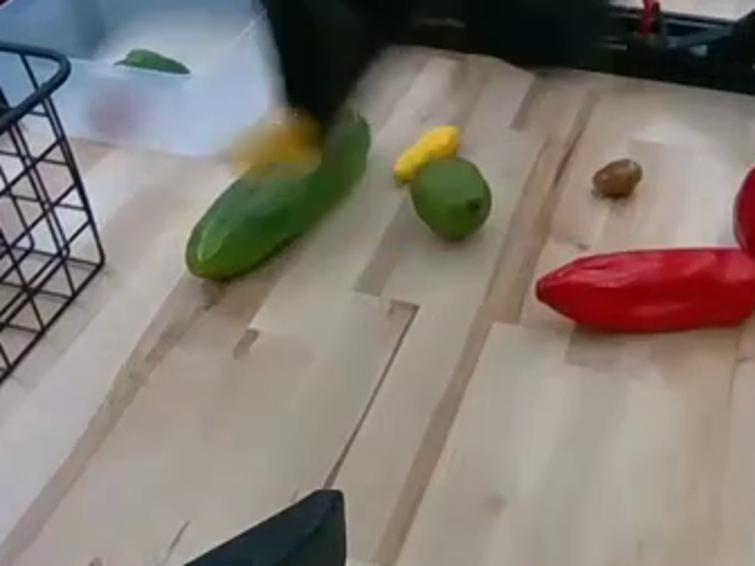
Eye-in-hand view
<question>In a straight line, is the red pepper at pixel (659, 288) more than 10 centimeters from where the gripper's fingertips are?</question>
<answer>Yes</answer>
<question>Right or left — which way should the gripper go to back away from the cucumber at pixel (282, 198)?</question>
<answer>right</answer>
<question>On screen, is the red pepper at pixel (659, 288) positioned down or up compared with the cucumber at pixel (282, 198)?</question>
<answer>down</answer>
